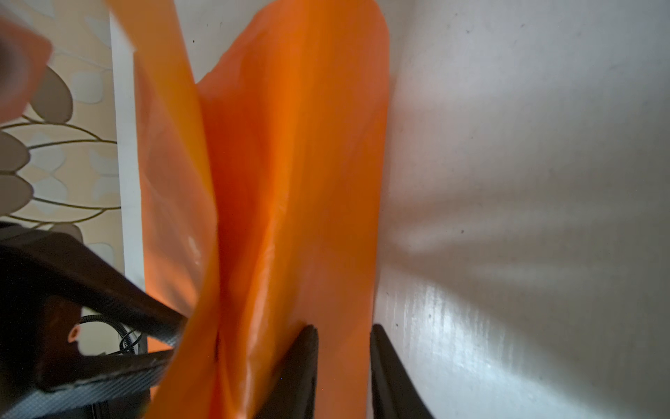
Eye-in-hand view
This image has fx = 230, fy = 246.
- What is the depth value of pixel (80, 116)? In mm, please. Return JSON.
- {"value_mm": 493}
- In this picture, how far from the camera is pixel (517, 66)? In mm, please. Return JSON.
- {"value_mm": 90}
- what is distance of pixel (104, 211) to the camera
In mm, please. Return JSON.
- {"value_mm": 535}
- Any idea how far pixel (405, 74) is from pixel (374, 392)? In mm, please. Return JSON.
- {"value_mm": 121}
